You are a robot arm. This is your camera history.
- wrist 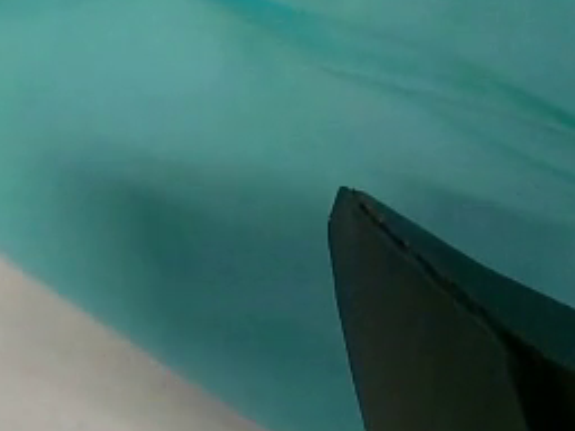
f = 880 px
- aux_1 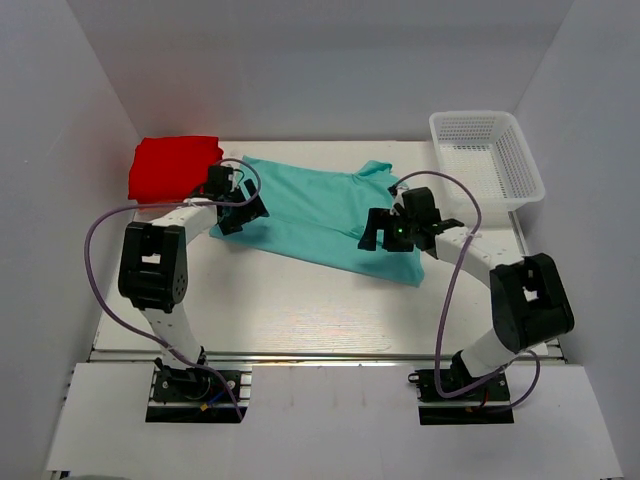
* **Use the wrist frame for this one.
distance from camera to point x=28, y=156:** 23.0 centimetres
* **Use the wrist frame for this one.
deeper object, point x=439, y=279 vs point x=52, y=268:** point x=52, y=268
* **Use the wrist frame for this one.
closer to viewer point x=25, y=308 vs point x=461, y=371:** point x=461, y=371
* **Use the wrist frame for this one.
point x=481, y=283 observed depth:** 10.7 centimetres
